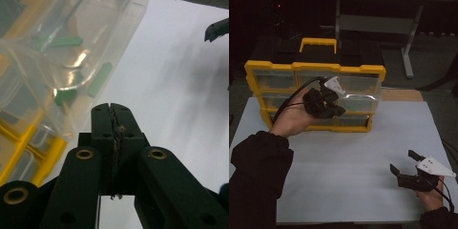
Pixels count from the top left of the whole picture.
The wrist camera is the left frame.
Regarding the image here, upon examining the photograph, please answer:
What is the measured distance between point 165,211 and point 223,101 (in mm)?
356

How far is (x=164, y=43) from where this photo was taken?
41.9 centimetres

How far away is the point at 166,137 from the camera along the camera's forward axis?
1.116 ft

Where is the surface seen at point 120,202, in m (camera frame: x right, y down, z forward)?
(0.008, 0.126, 0.299)

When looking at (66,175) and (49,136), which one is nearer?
(66,175)

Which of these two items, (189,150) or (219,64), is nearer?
(189,150)

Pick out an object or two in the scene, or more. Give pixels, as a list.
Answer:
- clear bin [70,57]

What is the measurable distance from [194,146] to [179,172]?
28.8 cm

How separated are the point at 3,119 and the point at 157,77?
28.6 cm

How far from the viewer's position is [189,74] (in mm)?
390

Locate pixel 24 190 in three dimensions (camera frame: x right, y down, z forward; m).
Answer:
(-0.027, 0.022, 0.058)

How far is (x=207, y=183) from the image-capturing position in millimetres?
314

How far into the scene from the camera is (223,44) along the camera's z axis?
0.419m

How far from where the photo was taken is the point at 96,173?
6.5cm

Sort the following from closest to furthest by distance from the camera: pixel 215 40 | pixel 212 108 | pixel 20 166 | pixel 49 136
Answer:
pixel 20 166 → pixel 49 136 → pixel 212 108 → pixel 215 40

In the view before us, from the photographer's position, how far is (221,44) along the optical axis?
419 mm

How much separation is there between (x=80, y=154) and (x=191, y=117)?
31.2 cm

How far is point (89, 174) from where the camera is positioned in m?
0.064
